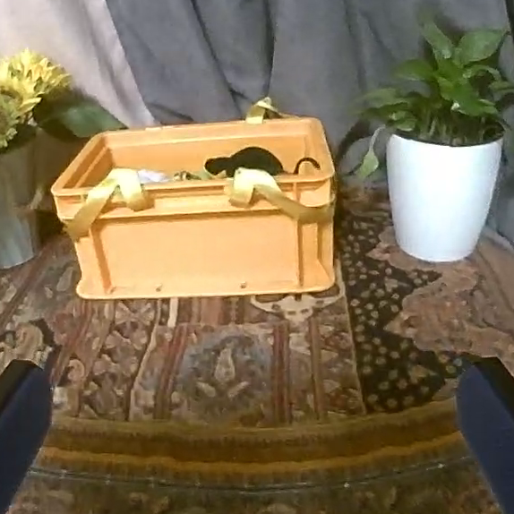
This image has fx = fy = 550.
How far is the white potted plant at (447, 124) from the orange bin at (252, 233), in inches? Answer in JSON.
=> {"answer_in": 9.9}
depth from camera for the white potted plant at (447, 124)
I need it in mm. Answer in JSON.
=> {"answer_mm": 591}
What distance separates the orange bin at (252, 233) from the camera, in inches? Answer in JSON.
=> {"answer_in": 22.7}
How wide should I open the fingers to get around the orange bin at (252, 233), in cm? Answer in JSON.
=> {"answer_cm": 28.3}
